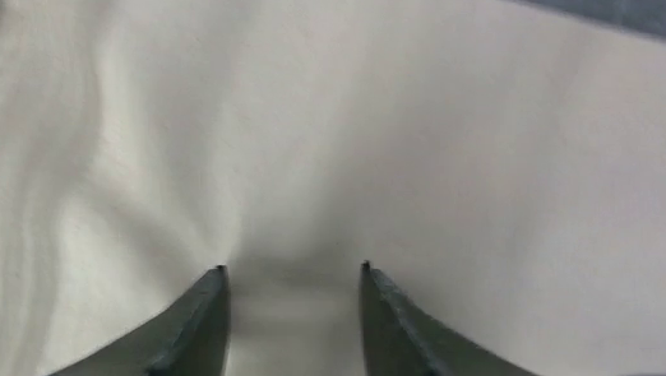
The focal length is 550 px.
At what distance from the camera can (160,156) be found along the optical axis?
150 millimetres

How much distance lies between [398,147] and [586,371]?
8.5cm

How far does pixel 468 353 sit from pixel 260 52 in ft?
0.321

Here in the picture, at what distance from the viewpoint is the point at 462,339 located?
0.311 ft

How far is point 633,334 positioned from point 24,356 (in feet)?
0.575

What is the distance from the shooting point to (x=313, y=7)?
151mm

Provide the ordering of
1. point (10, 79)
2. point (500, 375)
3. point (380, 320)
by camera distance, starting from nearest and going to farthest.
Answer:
point (500, 375) → point (380, 320) → point (10, 79)

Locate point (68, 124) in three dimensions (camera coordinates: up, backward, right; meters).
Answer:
(0.018, -0.149, -0.073)

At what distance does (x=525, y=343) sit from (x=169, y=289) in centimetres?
10.3

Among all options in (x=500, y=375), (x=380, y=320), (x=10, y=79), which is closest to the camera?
(x=500, y=375)

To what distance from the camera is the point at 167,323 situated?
0.099 metres

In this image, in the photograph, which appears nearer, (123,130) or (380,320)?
(380,320)

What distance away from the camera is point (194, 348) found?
93 mm

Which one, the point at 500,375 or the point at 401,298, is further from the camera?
the point at 401,298

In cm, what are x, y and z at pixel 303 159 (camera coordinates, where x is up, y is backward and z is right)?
(0.8, -15.2, -0.8)

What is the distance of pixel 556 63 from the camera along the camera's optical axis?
15.5 centimetres

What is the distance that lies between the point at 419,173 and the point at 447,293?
0.035 m

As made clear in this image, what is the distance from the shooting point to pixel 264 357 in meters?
0.155

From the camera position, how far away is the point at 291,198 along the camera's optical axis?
0.502 ft

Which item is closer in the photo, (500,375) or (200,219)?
(500,375)

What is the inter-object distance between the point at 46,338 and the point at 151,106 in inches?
2.88

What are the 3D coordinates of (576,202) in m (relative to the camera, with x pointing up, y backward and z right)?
(-0.004, -0.157, 0.067)

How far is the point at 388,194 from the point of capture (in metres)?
0.154
